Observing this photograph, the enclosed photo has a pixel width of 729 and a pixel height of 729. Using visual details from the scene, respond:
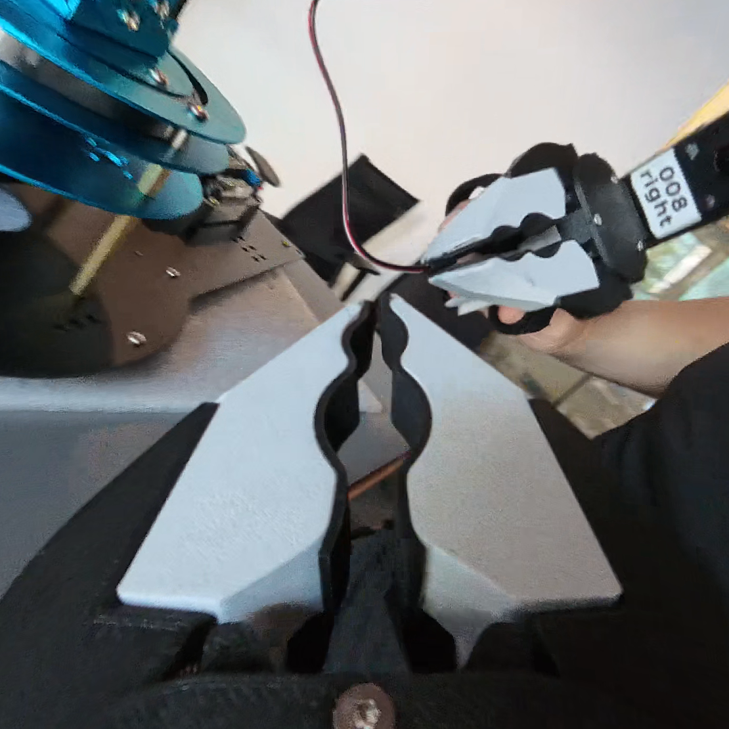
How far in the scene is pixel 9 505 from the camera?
0.122 metres

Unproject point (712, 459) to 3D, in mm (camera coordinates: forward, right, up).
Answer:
(234, 158, -43)

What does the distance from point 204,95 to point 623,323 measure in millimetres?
300

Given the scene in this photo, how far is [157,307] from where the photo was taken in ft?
0.649

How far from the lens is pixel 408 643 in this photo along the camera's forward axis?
0.182 m

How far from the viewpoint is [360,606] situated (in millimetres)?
204

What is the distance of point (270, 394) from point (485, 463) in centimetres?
4.1

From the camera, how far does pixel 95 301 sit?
0.176 meters

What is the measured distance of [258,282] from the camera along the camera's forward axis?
292 mm

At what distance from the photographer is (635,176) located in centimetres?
28.4

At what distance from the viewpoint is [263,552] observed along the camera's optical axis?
0.071 m

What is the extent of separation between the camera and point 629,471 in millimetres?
270

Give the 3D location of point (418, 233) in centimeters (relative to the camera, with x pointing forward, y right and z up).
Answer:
(243.3, 26.0, 60.8)

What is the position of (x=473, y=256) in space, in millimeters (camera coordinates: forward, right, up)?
(219, 46, 45)

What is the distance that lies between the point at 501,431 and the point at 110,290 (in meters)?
0.152
